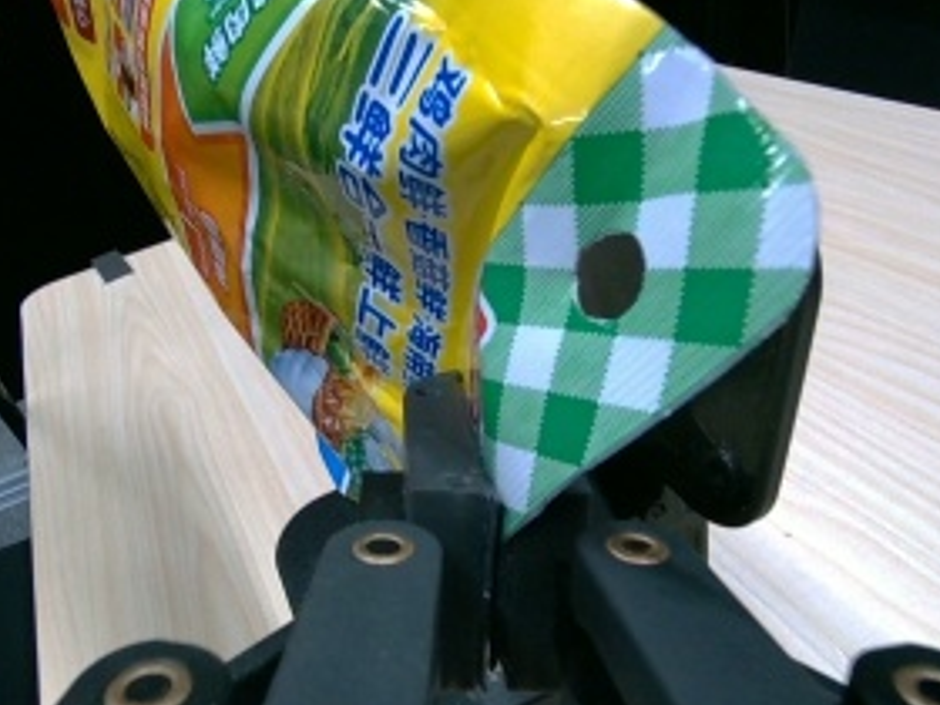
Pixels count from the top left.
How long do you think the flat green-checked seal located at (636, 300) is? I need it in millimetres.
I'd put the flat green-checked seal located at (636, 300) at 40 millimetres.
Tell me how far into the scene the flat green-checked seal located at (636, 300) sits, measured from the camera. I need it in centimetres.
The camera is 6.8 centimetres from the flat green-checked seal located at (636, 300).
